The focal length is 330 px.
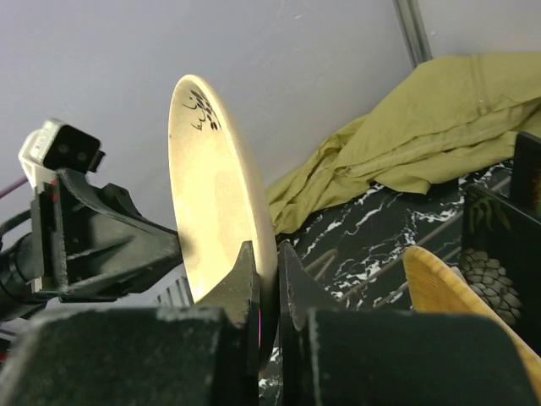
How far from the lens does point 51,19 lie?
17.64 inches

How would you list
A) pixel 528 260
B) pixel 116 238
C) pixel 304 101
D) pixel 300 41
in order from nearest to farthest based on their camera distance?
pixel 116 238 < pixel 528 260 < pixel 300 41 < pixel 304 101

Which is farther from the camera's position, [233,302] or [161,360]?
[233,302]

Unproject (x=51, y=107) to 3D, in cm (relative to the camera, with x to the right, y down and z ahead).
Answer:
(-34.1, -15.1, 50.2)

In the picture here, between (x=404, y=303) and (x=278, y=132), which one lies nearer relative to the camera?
(x=404, y=303)

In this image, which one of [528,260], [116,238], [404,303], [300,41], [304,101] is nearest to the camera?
[116,238]

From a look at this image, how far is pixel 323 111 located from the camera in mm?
697

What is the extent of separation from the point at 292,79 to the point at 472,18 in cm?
31.7

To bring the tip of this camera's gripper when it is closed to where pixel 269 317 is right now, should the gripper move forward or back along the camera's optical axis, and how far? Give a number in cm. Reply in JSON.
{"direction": "back", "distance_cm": 4.6}

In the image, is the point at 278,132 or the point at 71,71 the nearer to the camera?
the point at 71,71

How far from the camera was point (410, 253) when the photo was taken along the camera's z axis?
276 mm

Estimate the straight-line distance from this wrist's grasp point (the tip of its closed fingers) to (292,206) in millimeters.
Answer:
528

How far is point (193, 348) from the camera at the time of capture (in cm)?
3.9

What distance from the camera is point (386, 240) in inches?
21.74

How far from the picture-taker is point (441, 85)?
57.2cm

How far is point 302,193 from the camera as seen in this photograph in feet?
2.288

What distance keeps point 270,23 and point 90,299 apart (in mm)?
511

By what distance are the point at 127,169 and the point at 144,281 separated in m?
0.406

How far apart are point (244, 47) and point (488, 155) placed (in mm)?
437

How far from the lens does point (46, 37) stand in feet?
1.496

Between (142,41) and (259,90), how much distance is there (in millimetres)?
213

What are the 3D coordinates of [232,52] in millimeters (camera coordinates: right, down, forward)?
(-72, -263, 563)

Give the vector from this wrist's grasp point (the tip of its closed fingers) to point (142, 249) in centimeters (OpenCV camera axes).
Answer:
(-9.0, 1.0, 8.2)

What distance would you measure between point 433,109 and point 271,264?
57.4 centimetres

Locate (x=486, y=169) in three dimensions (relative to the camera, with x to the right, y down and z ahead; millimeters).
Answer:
(342, -60, 527)

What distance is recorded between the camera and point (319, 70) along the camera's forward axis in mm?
643

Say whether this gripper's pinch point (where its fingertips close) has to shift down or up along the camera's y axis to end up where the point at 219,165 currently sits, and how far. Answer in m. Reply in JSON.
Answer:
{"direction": "up", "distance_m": 0.043}
